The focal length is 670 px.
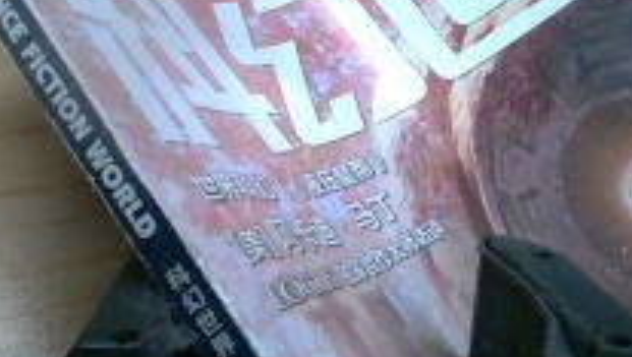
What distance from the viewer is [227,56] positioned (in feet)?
0.396

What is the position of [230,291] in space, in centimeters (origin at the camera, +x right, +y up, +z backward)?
(-1.0, -1.3, -7.2)

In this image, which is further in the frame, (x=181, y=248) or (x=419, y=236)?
(x=419, y=236)

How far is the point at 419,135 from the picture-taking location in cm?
13.8

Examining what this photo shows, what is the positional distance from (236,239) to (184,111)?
0.072 feet

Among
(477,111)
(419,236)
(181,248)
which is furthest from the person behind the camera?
(477,111)

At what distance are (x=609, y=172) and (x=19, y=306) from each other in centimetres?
11.7

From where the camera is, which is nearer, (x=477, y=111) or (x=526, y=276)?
(x=526, y=276)

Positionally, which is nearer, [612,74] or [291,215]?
[291,215]

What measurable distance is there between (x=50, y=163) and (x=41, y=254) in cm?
1.9

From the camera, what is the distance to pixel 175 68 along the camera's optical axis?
10.0cm

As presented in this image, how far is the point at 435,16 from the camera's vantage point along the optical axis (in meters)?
0.154

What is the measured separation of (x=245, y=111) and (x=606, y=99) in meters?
0.080

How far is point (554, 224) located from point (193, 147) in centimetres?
8.0

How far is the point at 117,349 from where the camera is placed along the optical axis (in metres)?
0.066

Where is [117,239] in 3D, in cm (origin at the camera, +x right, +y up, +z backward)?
(-3.5, -1.1, -11.4)

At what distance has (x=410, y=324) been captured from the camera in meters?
0.100

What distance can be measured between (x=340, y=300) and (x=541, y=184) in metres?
0.066

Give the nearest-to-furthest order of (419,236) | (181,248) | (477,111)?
1. (181,248)
2. (419,236)
3. (477,111)

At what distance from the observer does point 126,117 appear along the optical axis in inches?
3.16

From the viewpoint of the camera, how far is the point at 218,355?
0.070 meters

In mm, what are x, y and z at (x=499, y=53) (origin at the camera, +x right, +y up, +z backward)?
(39, 27, -150)

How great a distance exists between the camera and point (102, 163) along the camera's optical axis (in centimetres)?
7.4
